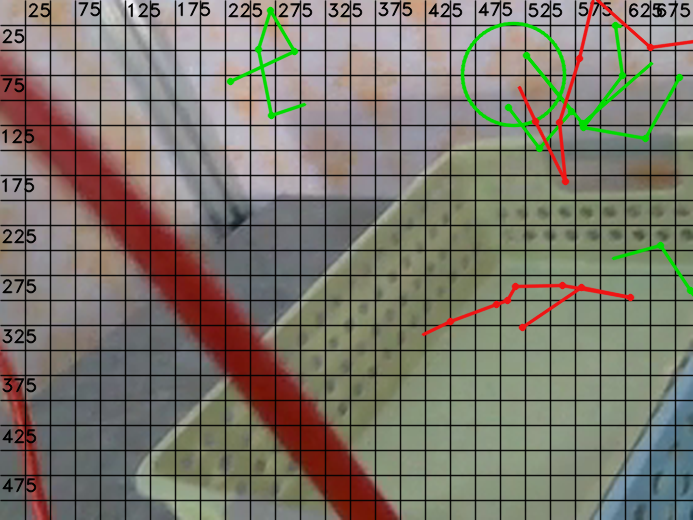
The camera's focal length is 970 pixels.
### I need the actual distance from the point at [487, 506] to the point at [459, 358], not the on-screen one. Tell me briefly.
Around 12.0 cm, point to point.

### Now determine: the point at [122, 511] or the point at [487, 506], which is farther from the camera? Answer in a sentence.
I'd go with the point at [122, 511].

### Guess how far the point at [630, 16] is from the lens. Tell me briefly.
54.3 cm or so.

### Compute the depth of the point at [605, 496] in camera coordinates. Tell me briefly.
Close to 30.1 cm.

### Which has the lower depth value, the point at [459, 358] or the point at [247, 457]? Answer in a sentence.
The point at [247, 457] is nearer.

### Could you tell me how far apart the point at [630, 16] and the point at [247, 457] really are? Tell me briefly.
Close to 32.3 cm.

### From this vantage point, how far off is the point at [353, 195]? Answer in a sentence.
I'd say 79.8 cm.

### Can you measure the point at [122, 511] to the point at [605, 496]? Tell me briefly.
Close to 33.2 cm.

